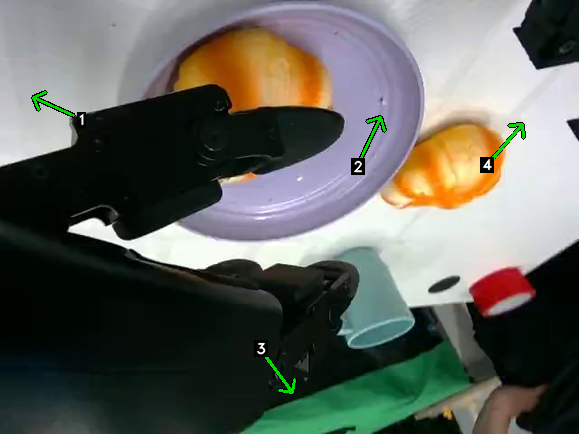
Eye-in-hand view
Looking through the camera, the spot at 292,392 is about 779mm away.
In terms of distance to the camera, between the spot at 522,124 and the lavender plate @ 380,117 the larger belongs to the spot at 522,124.
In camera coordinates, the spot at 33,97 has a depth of 192mm.
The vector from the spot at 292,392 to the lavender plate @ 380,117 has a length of 695mm.
